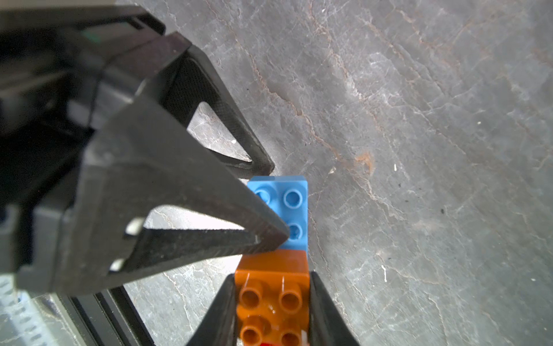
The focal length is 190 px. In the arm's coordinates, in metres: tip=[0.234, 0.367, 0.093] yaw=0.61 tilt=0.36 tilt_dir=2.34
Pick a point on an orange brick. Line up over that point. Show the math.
Orange brick: pixel (271, 275)
Where the gripper would land: (272, 283)
Gap right in the image ≈ 0.000 m
Gap up in the image ≈ 0.012 m
Image right, in the arm's axes = (cos(yaw), sin(yaw)) = (cos(0.61), sin(0.61)) = (0.820, 0.573)
Image up, in the arm's axes = (-sin(yaw), cos(yaw)) = (-0.573, 0.820)
Move = gap right × image right + gap up × image up = 0.000 × (0.820, 0.573) + 0.012 × (-0.573, 0.820) = (-0.007, 0.010) m
New position = tip + move = (0.234, 0.367) + (-0.007, 0.010) = (0.227, 0.377) m
Length of the move = √((-0.007)² + 0.010²) = 0.012 m
Already lined up (within 0.02 m)? 0.012 < 0.02, so yes
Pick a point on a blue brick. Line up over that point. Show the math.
Blue brick: pixel (283, 191)
Where the gripper would land: (272, 283)
Gap right in the image ≈ 0.004 m
Gap up in the image ≈ 0.041 m
Image right, in the arm's axes = (cos(yaw), sin(yaw)) = (cos(0.61), sin(0.61)) = (0.820, 0.573)
Image up, in the arm's axes = (-sin(yaw), cos(yaw)) = (-0.573, 0.820)
Move = gap right × image right + gap up × image up = 0.004 × (0.820, 0.573) + 0.041 × (-0.573, 0.820) = (-0.020, 0.036) m
New position = tip + move = (0.234, 0.367) + (-0.020, 0.036) = (0.214, 0.403) m
Length of the move = √((-0.020)² + 0.036²) = 0.041 m
Already lined up (within 0.02 m)? 0.041 ≥ 0.02, so no
